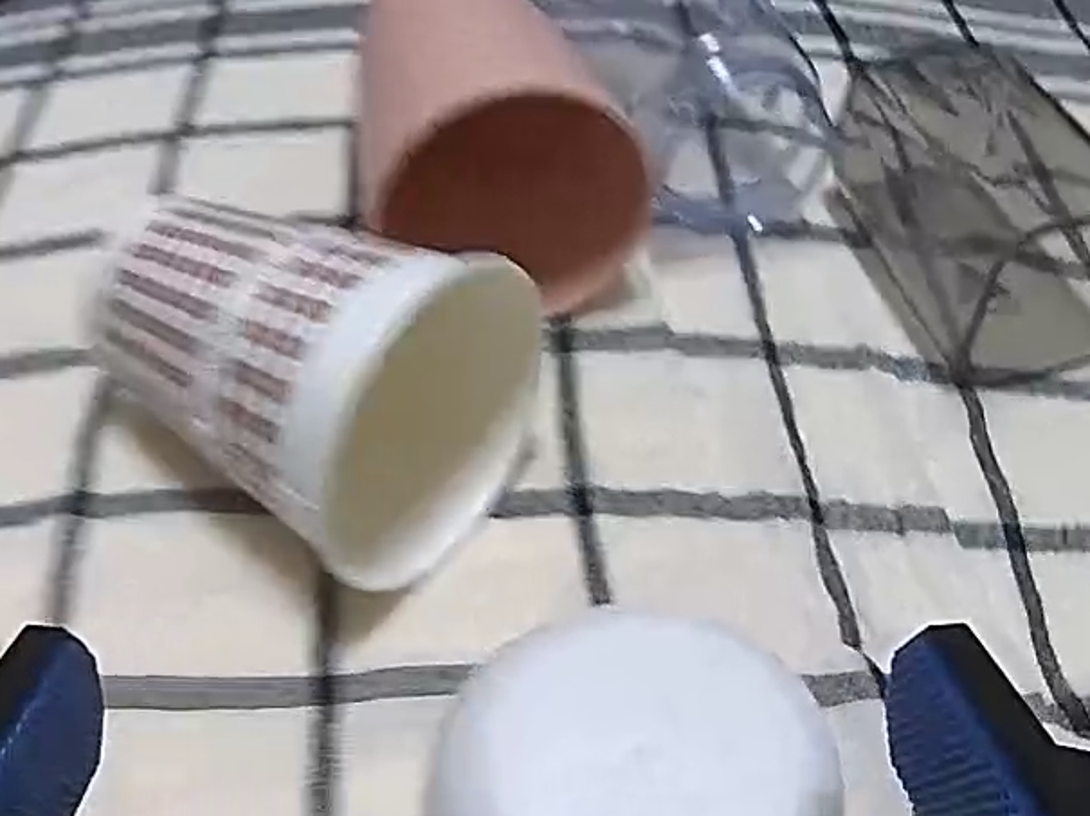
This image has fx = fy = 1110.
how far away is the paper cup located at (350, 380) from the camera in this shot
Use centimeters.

20.2 cm.

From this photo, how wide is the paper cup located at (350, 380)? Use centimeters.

6.2 cm.

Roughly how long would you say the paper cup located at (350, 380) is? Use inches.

4.1 in.

